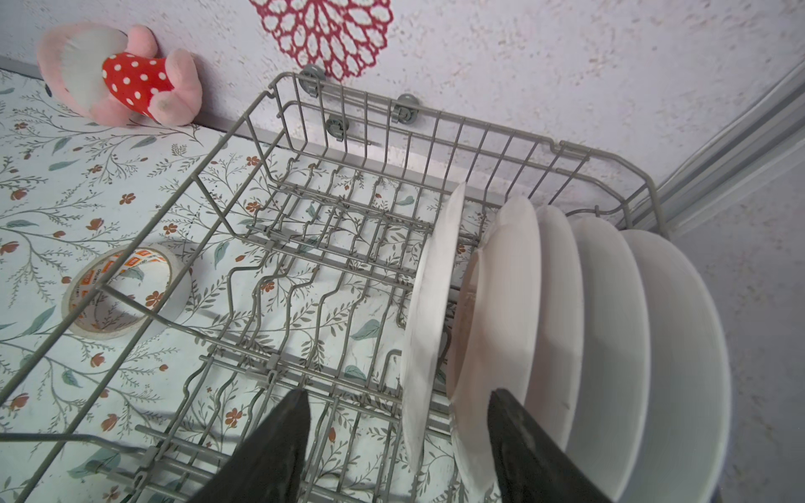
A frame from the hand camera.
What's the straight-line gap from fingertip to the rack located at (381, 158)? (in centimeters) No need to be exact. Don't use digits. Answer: thirty-five centimetres
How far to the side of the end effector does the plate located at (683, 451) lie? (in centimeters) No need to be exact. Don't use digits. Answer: twelve centimetres to the right
